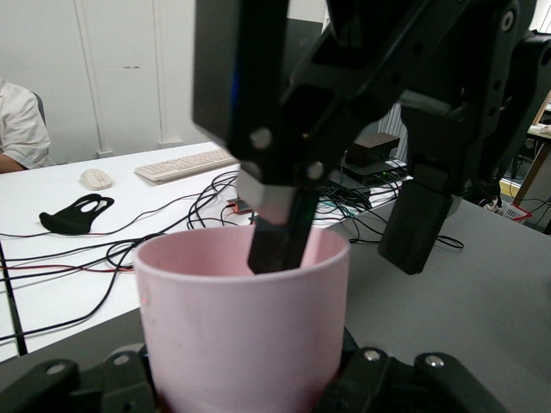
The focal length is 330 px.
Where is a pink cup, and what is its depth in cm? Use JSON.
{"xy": [242, 342], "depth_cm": 8.3}
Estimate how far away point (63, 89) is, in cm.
180.5
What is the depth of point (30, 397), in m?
0.091
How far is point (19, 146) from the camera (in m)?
0.973
